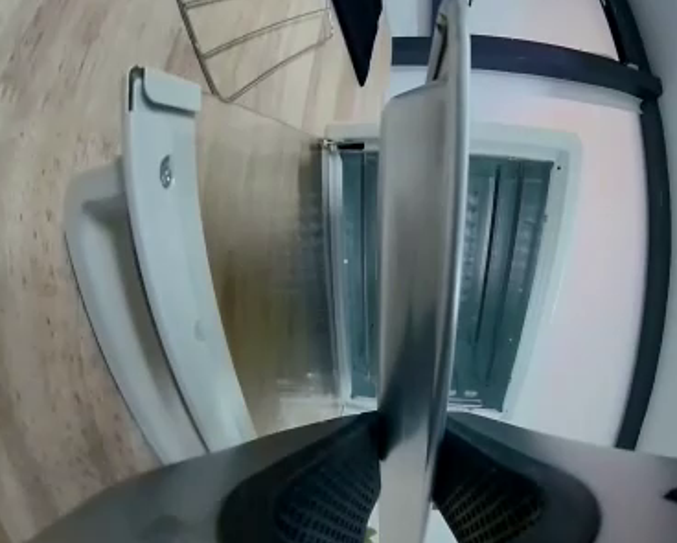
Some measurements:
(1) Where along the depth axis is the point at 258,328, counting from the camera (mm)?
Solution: About 219 mm.
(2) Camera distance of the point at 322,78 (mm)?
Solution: Roughly 284 mm.
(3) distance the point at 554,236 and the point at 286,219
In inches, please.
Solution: My estimate is 9.9 in.
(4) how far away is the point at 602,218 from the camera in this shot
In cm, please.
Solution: Roughly 69.7 cm from the viewpoint.
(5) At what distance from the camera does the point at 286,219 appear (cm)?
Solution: Looks like 24.7 cm.
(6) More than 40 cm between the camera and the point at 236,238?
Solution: No.
